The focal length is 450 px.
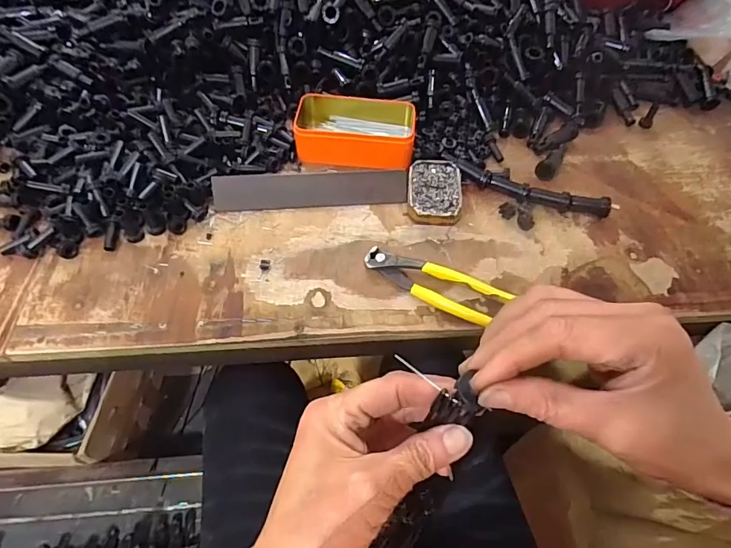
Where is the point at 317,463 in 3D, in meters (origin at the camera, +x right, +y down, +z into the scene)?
(-0.023, 0.094, 0.226)

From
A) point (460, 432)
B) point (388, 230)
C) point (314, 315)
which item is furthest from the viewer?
point (388, 230)

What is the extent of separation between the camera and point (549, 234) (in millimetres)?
503

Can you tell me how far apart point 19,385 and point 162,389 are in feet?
0.99

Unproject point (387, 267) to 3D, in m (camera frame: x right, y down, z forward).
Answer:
(0.024, -0.007, 0.474)

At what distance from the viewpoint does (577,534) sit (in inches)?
22.85

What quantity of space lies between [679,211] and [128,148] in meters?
0.64

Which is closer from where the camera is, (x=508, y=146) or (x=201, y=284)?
(x=201, y=284)

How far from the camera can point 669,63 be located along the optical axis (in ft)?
2.07

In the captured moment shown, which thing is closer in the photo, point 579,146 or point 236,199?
point 236,199

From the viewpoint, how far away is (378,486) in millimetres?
212

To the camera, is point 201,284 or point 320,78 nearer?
point 201,284

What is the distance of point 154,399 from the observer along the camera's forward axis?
1094 mm

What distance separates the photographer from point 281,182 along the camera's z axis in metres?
0.53

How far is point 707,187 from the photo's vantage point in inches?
21.11

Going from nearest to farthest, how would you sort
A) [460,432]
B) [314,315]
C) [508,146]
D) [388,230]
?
[460,432] < [314,315] < [388,230] < [508,146]

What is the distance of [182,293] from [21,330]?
13.8cm

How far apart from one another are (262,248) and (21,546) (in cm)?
94.0

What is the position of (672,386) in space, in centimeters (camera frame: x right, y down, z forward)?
(13.4, 4.9, 18.9)

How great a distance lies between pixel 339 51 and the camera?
62.7 cm

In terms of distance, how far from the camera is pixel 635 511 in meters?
0.49

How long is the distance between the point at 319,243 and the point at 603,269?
1.017ft

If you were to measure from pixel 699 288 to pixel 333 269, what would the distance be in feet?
1.26
